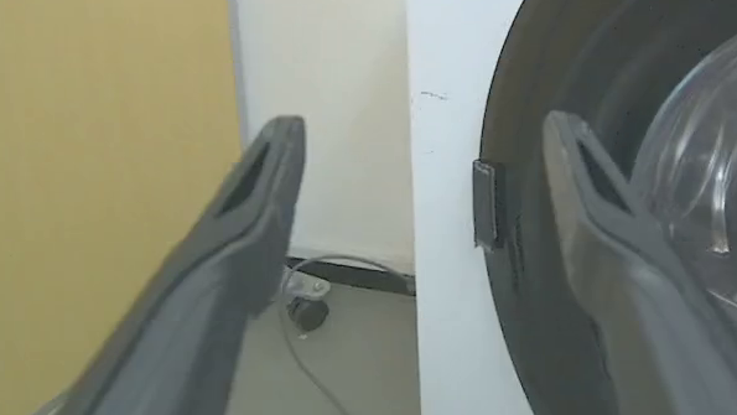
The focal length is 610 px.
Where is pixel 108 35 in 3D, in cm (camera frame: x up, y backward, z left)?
(23.5, -83.7, 35.6)

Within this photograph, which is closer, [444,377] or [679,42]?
[679,42]

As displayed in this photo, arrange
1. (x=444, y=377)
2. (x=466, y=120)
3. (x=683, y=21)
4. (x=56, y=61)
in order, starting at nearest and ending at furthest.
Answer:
(x=683, y=21), (x=466, y=120), (x=444, y=377), (x=56, y=61)

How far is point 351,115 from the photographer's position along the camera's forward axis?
1.052 m

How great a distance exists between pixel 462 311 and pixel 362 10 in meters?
0.622

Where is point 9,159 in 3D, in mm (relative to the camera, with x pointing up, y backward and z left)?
(60, -766, 427)

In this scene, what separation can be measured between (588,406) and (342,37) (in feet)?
2.376

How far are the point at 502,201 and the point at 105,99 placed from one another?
2.173 feet

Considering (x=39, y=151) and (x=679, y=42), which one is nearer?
(x=679, y=42)

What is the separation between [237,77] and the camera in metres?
1.097

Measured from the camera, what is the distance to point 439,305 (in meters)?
0.491

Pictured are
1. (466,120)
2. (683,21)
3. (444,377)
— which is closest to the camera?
(683,21)

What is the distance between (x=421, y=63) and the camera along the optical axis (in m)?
0.409

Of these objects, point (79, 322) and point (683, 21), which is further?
point (79, 322)

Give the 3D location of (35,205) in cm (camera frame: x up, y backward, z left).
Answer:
(0.6, -81.3, 41.6)

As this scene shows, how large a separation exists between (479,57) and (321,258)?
2.802ft

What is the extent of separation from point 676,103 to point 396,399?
27.44 inches

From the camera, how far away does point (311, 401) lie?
0.974 m

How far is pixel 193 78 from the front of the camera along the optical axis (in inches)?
39.39

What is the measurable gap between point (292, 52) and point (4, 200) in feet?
1.562

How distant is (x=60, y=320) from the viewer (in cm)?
89.6

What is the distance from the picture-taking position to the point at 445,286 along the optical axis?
483 mm

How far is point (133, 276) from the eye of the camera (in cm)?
98.8
